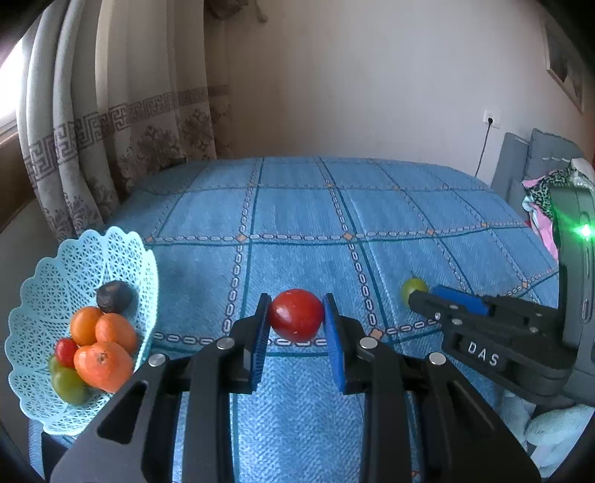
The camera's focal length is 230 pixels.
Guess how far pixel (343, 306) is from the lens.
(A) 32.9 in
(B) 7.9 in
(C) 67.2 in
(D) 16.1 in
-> B
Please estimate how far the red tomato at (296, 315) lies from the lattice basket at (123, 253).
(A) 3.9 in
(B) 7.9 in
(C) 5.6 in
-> B
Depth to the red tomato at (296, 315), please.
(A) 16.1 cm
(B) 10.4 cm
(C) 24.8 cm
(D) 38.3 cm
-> B
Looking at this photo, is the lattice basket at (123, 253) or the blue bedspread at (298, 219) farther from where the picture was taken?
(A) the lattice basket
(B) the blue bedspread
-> B
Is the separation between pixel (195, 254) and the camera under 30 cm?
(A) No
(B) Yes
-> B
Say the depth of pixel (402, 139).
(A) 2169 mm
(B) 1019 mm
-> B
